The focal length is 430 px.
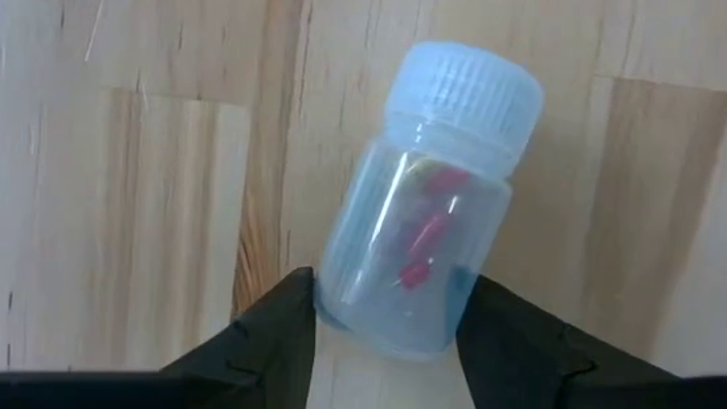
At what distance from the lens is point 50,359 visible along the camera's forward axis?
0.121m

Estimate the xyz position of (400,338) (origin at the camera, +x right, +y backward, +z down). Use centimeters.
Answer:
(0.8, -8.8, 2.8)

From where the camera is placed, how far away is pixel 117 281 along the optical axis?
0.394 ft

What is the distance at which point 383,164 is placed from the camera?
0.089m

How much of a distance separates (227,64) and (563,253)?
0.349 ft

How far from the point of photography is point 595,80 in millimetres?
117

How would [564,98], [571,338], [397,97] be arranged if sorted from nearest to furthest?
[571,338]
[397,97]
[564,98]

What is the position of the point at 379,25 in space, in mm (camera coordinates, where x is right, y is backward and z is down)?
(4, -117, -48)

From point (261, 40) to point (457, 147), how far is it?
0.215 ft

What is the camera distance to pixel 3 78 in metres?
0.118

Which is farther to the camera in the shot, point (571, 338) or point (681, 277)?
point (681, 277)

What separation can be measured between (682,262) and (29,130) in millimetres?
186

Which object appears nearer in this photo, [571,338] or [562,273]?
[571,338]

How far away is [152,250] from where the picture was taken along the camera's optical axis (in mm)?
120

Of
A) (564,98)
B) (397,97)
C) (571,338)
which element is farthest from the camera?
(564,98)

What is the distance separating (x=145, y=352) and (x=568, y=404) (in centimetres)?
11.1

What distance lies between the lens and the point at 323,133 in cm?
11.8

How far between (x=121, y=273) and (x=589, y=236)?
0.132 meters

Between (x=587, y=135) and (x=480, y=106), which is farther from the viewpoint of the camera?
(x=587, y=135)

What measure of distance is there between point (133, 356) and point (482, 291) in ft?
0.329

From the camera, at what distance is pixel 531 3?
0.382ft

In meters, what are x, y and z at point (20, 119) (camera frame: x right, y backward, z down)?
(-0.097, -0.119, -0.024)

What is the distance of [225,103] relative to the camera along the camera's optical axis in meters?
0.118
